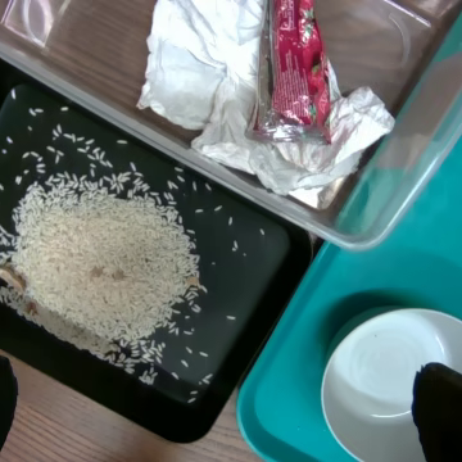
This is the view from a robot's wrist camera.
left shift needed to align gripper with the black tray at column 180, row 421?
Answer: Yes.
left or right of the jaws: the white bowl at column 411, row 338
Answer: right
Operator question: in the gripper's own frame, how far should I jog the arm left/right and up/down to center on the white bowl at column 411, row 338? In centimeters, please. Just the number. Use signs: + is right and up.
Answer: [+15.1, -14.3]
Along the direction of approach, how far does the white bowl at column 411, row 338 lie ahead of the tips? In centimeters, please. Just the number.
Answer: 18.3
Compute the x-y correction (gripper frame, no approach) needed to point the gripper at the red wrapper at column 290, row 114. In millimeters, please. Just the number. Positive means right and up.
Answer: [+45, +24]
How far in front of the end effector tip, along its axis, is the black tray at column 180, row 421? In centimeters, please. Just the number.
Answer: 15.8
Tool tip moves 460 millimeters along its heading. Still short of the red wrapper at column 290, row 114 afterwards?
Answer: No.
